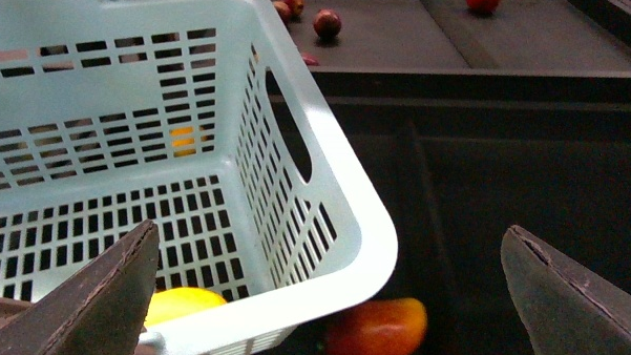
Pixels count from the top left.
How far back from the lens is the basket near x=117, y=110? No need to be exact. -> About 15 in.
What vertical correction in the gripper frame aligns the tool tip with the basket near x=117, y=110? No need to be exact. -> Down 4 in.
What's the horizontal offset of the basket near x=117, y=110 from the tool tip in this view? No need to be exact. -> Left 7 in.
